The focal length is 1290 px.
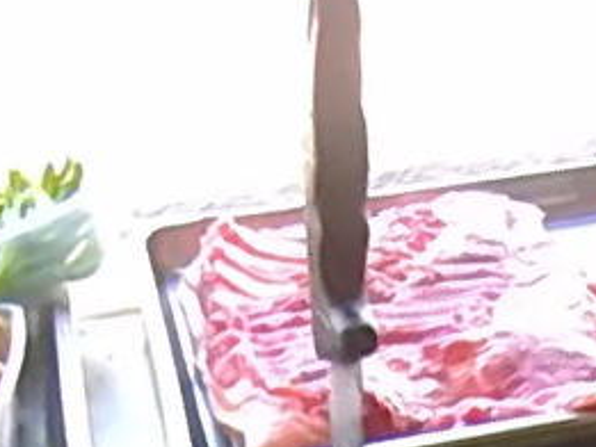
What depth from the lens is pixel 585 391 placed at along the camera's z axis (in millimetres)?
846

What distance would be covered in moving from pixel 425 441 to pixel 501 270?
193 mm

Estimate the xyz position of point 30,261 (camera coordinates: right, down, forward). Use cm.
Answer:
(-19.8, 2.8, 96.6)

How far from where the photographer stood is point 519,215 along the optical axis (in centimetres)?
106.8

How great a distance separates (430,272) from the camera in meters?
0.973

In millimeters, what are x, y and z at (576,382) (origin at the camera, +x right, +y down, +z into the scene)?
(187, 107, 854)

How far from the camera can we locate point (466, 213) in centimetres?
105.8

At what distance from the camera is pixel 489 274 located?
96.3 cm

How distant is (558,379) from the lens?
2.816 feet

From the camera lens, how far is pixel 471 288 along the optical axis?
94.7cm

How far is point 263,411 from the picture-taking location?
84.1 centimetres

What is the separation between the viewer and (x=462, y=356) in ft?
2.907

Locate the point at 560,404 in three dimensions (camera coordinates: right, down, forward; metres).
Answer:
(0.174, 0.120, 0.841)

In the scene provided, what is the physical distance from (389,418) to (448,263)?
0.603 ft
